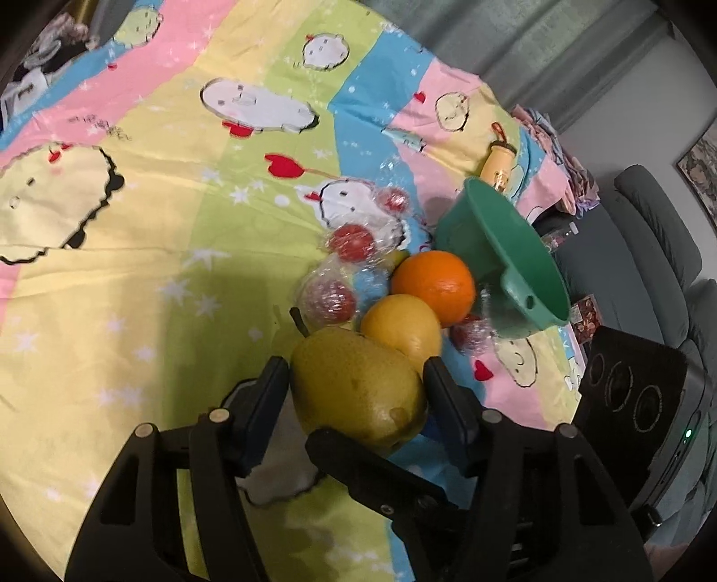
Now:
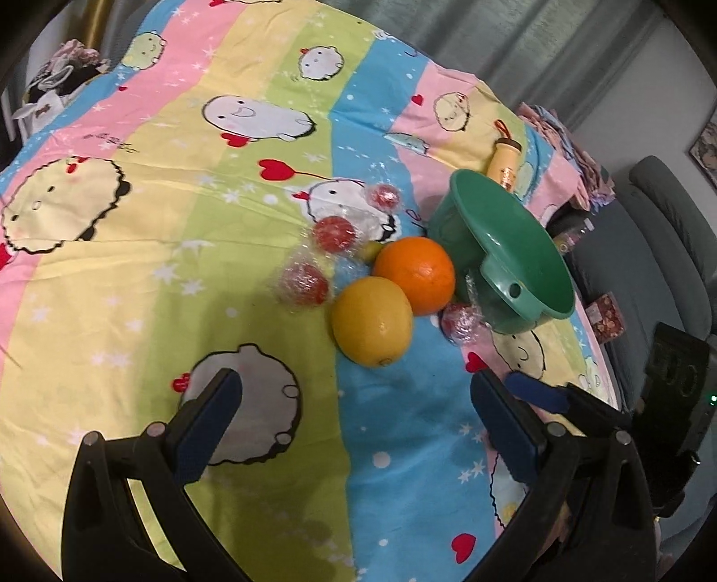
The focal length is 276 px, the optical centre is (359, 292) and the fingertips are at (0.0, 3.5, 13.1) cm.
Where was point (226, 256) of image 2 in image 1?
[242, 268]
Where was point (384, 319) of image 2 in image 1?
[418, 337]
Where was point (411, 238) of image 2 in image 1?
[431, 250]
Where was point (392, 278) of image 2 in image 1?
[419, 294]
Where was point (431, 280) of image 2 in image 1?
[457, 297]
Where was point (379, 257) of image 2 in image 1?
[399, 269]
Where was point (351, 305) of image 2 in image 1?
[386, 326]
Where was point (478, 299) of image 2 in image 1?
[490, 311]
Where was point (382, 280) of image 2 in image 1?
[411, 297]
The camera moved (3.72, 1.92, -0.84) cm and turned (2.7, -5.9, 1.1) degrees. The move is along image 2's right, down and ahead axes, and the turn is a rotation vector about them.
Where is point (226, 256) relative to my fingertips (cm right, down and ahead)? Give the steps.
Same point in image 1: (242, 268)
Lens distortion: too large to triangulate
Estimated depth ~ 17.7 cm
Right of the camera ~ -9.4 cm
Down from the camera ~ -2.6 cm
From the fingertips = (right, down, depth) - fingertips = (-9.4, -2.6, 17.7) - (0.0, 3.5, 13.1) = (-9.4, -6.1, 4.6) cm
Would closing now pinch that exact spot? no
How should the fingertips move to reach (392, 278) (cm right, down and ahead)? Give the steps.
Same point in image 1: (419, 294)
Lens distortion: small
Corrected for the turn = (419, 294) rotated by (-2.7, 5.9, -1.1) degrees = (450, 306)
Disparity in x = 450 - 392 = 58 px
Pixels from centre = 450 - 359 = 91 px
Depth = (focal length * move right - pixels from centre * move ahead) / disparity = (276 * 3.72 - 91 * (-0.84)) / 58 = (1026.72 - (-76.44)) / 58 = 1103.16 / 58 = 19.0 cm
Right of the camera = (x - centre x) * depth / focal length = (392 - 359) * 19.0 / 276 = 2.3 cm
Down from the camera = (y - centre y) * depth / focal length = (278 - 292) * 19.0 / 276 = -1.0 cm
From the fingertips = (right, down, depth) - fingertips = (2.3, -1.0, 19.0) - (0.0, 3.5, 13.1) = (2.3, -4.5, 5.9) cm
Would closing now pinch that exact spot? no
